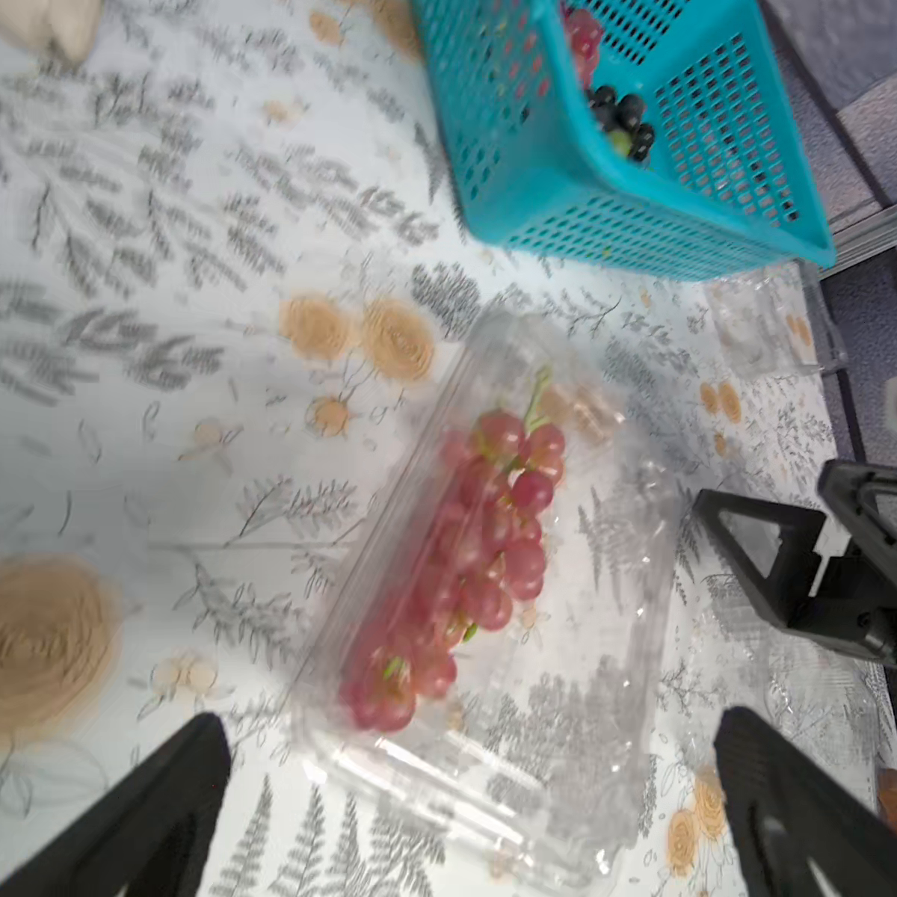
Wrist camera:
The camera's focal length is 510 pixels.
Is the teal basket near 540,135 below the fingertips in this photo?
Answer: No.
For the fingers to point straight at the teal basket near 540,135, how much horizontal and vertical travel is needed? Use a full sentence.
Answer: To aim the arm at the teal basket near 540,135, jog it 0.033 m to the right and 0.102 m up.
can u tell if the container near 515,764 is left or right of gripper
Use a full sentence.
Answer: To reach the container near 515,764, the hand has to go right.
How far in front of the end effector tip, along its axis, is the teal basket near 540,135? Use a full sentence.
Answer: Depth-wise, along the approach, the teal basket near 540,135 lies in front of the fingers by 0.193 m.
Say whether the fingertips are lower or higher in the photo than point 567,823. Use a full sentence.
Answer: In the photo, the fingertips appear higher than point 567,823.
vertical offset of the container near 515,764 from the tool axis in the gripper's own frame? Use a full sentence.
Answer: The up/down move of the end effector in its own frame that lines it up with the container near 515,764 is 0.141 m down.
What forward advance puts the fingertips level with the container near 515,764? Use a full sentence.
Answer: Only counting the approach direction, the container near 515,764 is forward of the fingertip plane by 0.084 m.
